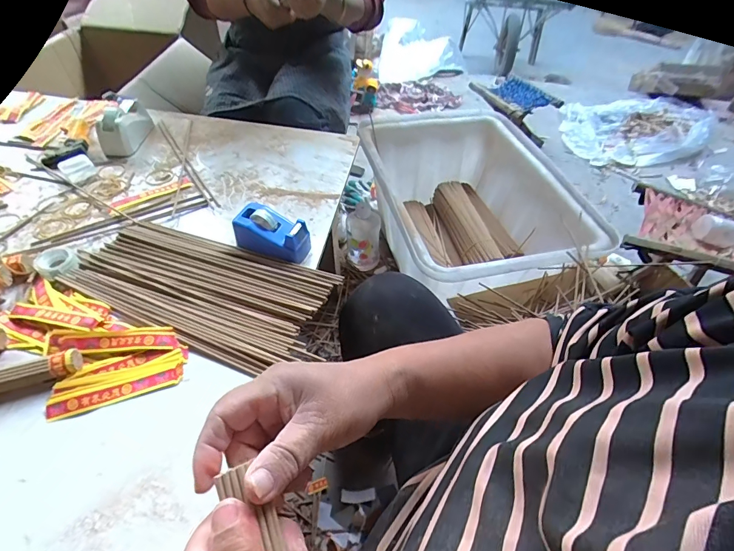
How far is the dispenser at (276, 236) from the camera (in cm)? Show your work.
Edge pixels: (232, 220), (311, 245)
Actual size ≈ 11.7 cm
Apparent size = √((311 − 232)² + (245 − 220)²) = 83 px
Focal length ≈ 390 px
Distance = focal length × actual size / apparent size = 390 × 11.7 / 83 = 55.0 cm
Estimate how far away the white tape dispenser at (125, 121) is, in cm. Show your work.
Edge pixels: (112, 92), (112, 157)
Actual size ≈ 12.0 cm
Apparent size = 157 − 92 = 65 px
Distance = focal length × actual size / apparent size = 390 × 12.0 / 65 = 72.0 cm
